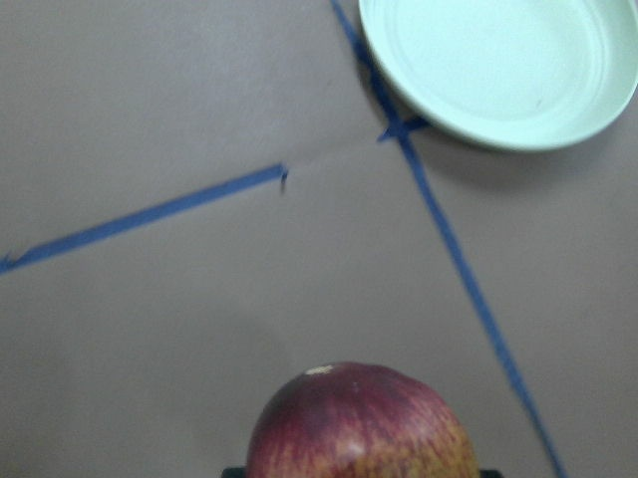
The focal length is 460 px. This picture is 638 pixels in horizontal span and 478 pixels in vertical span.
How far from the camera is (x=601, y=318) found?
32.5cm

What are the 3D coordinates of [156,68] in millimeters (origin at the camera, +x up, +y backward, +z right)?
(121, -329, -117)

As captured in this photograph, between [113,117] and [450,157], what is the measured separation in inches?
9.44

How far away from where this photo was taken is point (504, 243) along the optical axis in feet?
1.079

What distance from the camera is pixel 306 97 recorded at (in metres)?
0.338

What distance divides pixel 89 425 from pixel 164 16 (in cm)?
28.3

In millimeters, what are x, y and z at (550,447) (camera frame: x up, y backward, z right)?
(-136, -297, 149)

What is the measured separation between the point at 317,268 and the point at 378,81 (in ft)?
0.502

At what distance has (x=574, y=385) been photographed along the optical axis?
310mm

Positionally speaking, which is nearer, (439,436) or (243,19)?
(439,436)

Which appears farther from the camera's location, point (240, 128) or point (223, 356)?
point (240, 128)

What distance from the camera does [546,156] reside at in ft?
1.155

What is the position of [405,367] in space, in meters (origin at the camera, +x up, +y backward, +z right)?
(-0.084, -0.297, 0.055)

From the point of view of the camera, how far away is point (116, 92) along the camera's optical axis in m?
0.320

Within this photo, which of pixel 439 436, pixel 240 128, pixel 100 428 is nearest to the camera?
pixel 439 436

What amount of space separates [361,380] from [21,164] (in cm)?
27.1

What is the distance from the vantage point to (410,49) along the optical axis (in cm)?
34.9

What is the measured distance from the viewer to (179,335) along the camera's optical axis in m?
0.284

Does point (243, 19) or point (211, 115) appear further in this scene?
point (243, 19)

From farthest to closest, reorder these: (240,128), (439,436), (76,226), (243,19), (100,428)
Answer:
(243,19) → (240,128) → (76,226) → (100,428) → (439,436)

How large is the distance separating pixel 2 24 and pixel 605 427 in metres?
0.499

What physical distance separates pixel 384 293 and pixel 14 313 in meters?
0.228

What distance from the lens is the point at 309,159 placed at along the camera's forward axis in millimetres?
325
